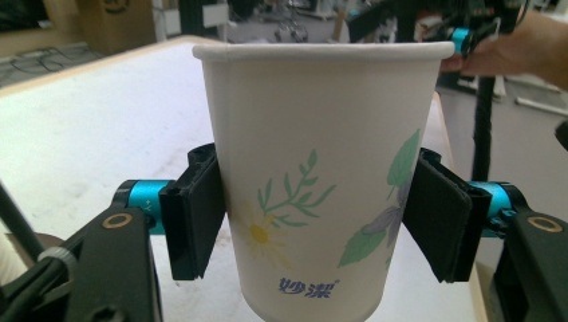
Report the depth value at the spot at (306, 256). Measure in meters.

0.078 meters.

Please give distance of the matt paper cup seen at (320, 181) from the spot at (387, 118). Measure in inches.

0.8 inches.

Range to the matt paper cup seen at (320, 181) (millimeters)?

69 millimeters.

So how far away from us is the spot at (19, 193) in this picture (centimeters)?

22.4 centimeters.

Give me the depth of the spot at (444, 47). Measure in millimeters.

62 millimeters.

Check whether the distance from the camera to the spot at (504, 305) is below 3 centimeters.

No.

